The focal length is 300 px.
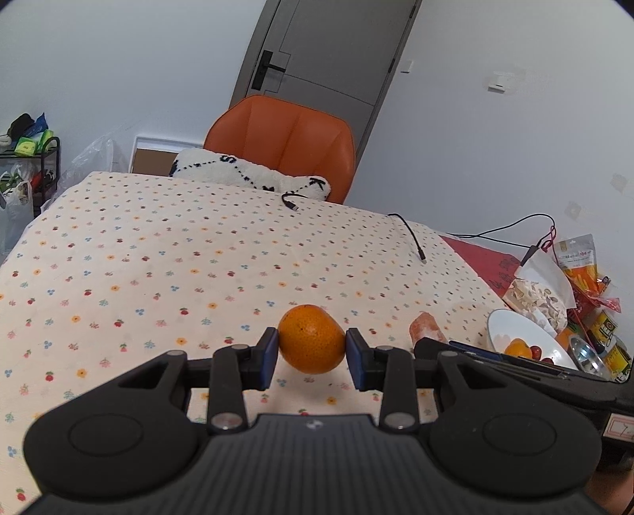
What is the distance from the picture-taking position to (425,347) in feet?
0.619

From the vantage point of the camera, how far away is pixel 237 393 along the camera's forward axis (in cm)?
7.3

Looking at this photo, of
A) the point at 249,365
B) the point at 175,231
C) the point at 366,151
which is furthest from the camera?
the point at 366,151

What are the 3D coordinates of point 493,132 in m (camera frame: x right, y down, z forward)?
(0.725, -0.537, 0.944)

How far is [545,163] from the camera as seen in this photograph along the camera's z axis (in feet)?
2.439

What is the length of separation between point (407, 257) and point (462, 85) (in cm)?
115.9

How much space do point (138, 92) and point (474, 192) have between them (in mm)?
1705

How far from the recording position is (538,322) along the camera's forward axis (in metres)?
0.380

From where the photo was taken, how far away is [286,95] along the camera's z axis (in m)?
1.456

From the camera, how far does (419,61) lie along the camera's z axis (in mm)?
1321

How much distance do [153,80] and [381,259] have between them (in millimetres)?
1540

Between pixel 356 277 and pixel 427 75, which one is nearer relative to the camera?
pixel 356 277

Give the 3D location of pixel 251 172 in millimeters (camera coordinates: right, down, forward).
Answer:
(-182, -264, 809)

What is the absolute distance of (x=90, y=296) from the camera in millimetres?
191

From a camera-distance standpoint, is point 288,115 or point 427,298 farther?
point 288,115

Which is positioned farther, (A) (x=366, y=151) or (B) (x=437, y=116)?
(A) (x=366, y=151)

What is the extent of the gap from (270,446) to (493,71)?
1453mm

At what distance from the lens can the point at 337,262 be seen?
376 millimetres

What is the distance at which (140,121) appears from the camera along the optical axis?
4.143 feet

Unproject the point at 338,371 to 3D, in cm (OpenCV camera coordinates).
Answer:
(2.0, 8.6, 22.5)

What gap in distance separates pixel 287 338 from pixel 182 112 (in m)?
1.622

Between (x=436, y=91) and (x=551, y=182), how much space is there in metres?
0.805

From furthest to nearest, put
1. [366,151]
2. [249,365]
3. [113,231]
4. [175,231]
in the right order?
[366,151] > [175,231] > [113,231] > [249,365]
